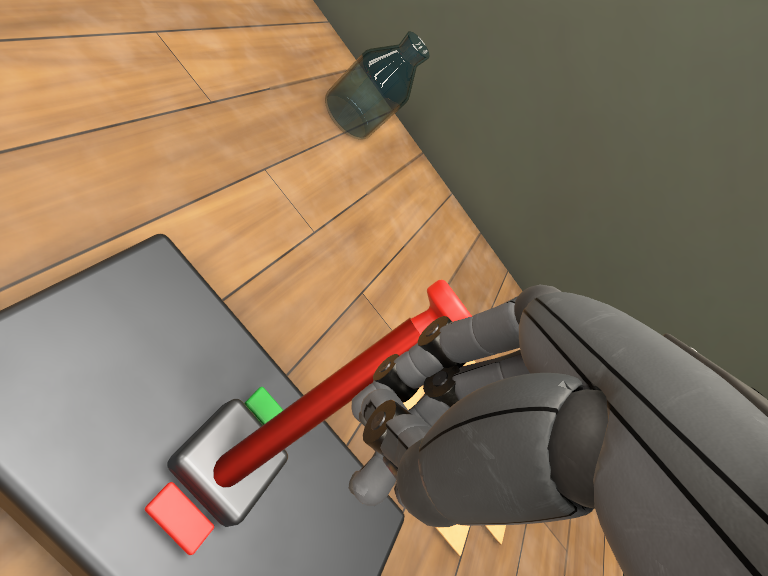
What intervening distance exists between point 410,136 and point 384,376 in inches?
29.19

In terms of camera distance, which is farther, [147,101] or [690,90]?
[690,90]

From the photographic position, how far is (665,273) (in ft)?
2.52

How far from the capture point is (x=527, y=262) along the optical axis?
0.86m

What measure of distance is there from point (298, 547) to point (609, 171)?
68.1cm

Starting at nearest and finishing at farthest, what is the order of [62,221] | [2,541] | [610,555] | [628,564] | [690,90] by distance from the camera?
[628,564] → [2,541] → [62,221] → [690,90] → [610,555]

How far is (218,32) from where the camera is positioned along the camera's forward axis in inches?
22.63

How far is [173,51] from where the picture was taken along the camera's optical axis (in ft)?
1.66

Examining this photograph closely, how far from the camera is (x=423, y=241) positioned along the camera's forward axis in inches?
27.91

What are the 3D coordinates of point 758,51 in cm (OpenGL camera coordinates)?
(47.6, 30.1, -59.4)

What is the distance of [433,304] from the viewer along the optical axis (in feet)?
0.87

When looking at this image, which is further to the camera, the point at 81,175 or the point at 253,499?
the point at 81,175

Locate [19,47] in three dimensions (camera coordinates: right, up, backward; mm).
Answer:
(-300, 198, -385)

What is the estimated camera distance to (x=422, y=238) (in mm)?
711

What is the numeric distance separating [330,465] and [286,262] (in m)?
0.21

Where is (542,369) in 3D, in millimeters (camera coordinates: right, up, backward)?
(32, -16, -94)

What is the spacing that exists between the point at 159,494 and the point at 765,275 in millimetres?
847

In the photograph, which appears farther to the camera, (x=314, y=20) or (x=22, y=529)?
(x=314, y=20)

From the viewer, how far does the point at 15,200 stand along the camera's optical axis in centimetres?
33.4

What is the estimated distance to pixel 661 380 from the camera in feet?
0.23

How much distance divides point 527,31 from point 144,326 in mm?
660

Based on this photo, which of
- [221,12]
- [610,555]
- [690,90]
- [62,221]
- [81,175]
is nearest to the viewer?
[62,221]

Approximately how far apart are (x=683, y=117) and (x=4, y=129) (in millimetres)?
780
